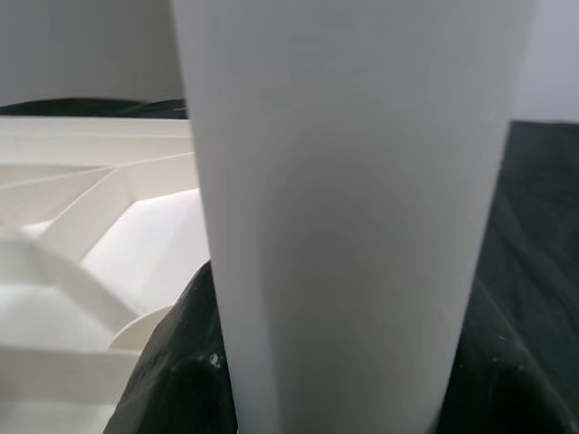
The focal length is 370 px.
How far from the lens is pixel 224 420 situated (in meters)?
0.061

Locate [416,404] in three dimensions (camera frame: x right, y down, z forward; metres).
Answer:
(0.020, 0.030, 0.056)

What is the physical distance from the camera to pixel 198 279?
7.1 centimetres

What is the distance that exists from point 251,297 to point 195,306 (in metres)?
0.016

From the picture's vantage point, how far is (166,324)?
0.213 feet

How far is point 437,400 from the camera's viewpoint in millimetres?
58

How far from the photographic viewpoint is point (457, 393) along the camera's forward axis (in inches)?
2.27

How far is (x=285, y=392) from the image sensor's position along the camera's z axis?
5.7cm

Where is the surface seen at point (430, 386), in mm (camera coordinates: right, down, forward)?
(22, 27, 56)

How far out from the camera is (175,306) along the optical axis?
2.69 inches

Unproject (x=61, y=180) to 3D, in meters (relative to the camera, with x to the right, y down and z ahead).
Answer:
(-0.141, -0.020, 0.224)

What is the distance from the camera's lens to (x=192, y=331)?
0.059 meters

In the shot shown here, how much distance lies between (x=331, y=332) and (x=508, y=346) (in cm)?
2.7

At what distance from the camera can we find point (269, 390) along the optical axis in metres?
0.057
